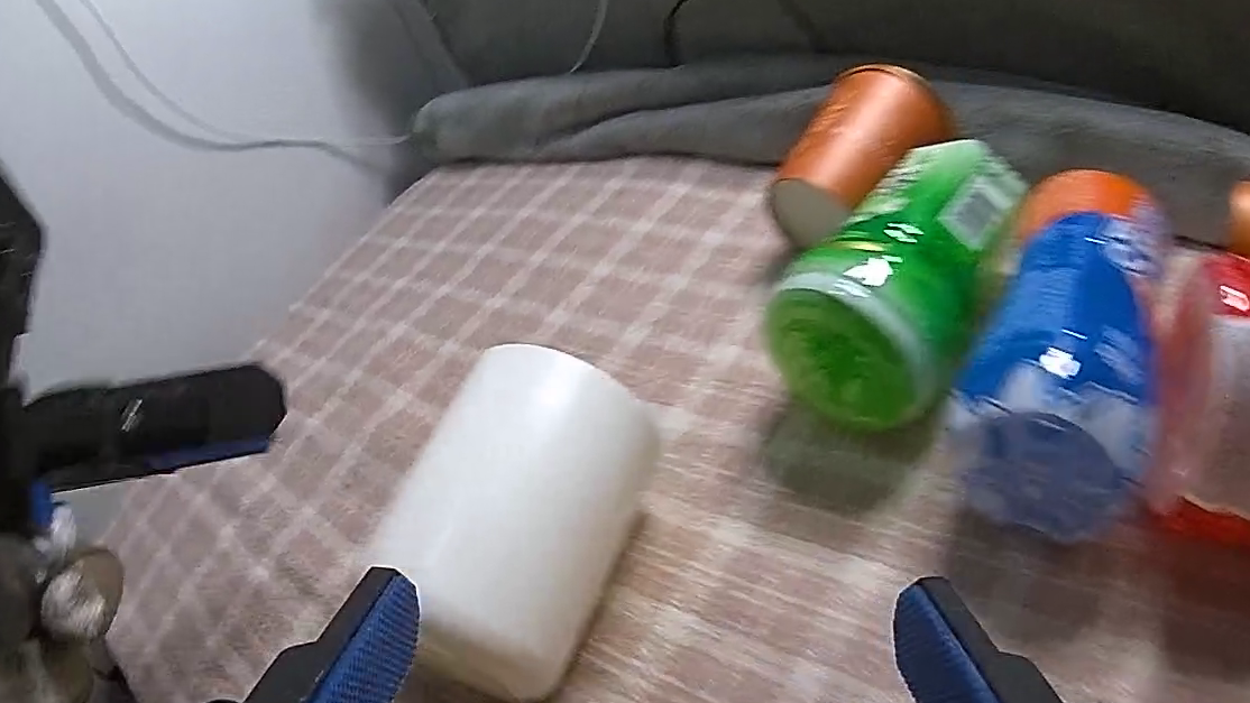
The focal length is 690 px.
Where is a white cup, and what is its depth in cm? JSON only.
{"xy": [506, 526], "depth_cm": 18.4}
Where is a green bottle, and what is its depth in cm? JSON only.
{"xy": [867, 317], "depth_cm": 20.7}
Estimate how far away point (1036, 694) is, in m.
0.08
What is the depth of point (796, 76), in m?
0.37
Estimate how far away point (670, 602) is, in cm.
22.4
